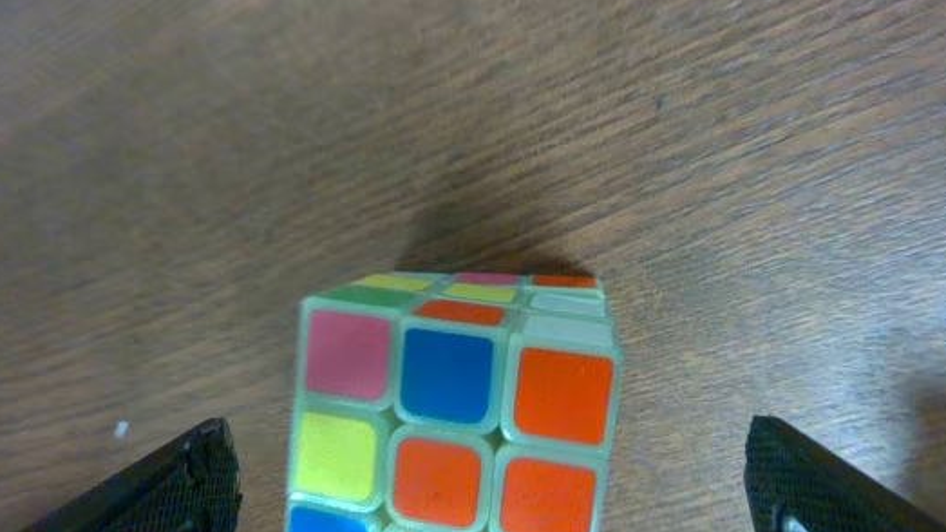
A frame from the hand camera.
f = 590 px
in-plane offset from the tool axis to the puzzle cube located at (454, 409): Left 0.3 centimetres, up 0.3 centimetres.
